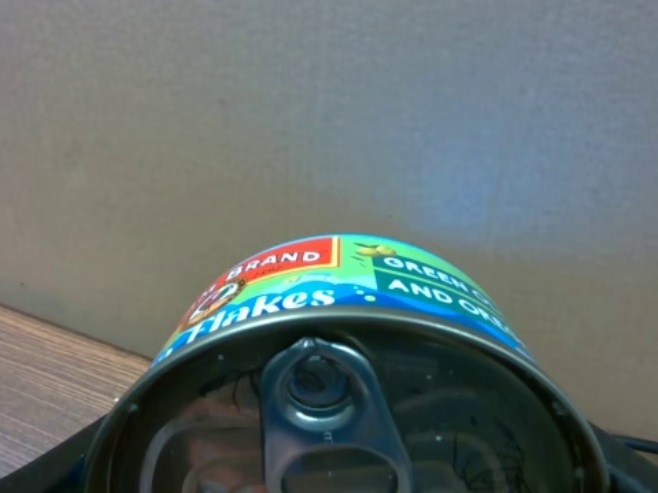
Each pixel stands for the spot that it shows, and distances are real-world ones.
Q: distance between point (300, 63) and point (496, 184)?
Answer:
95 millimetres
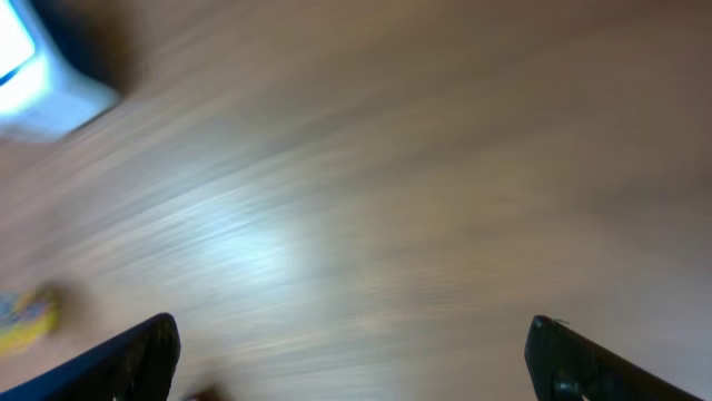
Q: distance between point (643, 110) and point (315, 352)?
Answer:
272 millimetres
